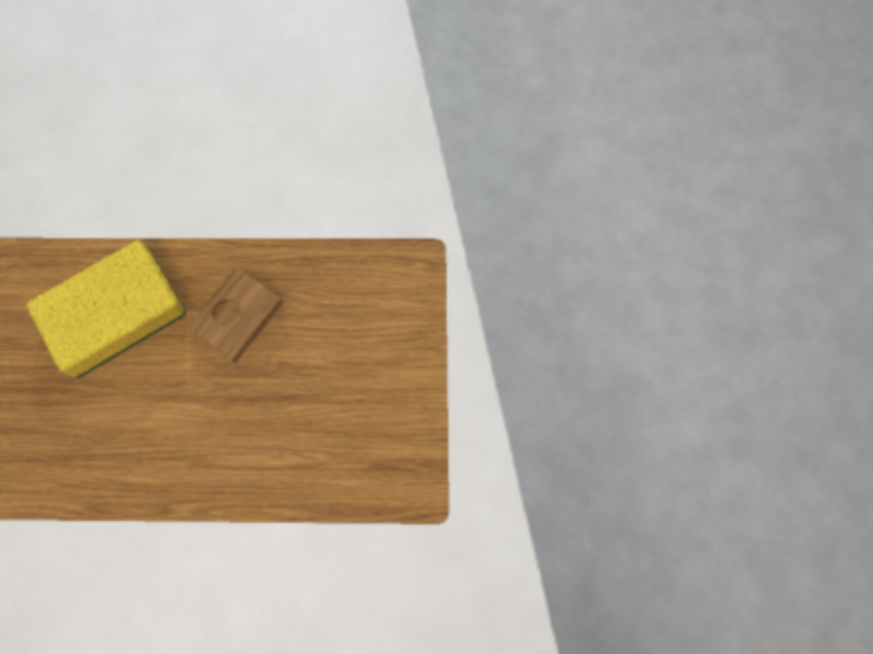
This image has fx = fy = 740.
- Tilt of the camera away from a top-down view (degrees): 15°
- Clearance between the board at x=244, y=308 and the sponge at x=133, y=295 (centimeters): 1.5 centimeters
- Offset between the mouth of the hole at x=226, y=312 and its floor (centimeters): 0.5 centimeters
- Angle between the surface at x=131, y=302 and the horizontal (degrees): 0°
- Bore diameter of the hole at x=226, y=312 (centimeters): 2.6 centimeters
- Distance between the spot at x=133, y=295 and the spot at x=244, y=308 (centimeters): 9.7 centimeters
